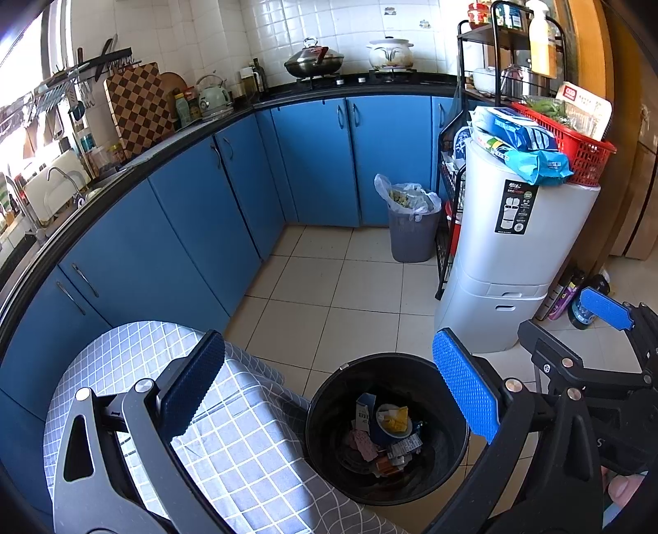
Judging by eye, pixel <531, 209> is 402 mm from the camera.
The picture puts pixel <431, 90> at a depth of 827 mm.
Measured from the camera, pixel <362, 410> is 407 mm away.
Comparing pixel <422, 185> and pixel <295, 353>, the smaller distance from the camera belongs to pixel <295, 353>.
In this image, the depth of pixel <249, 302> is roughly 1178 mm.
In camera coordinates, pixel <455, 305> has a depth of 729 mm.
